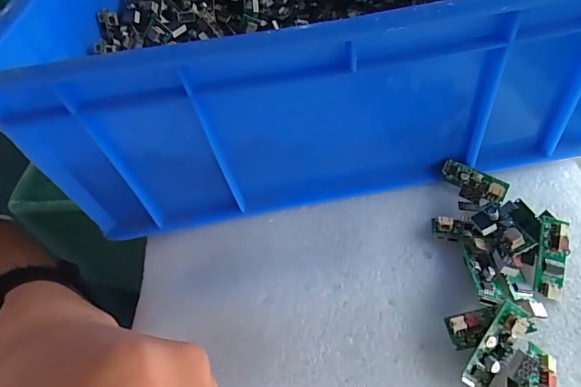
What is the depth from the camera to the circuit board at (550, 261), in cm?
19.9
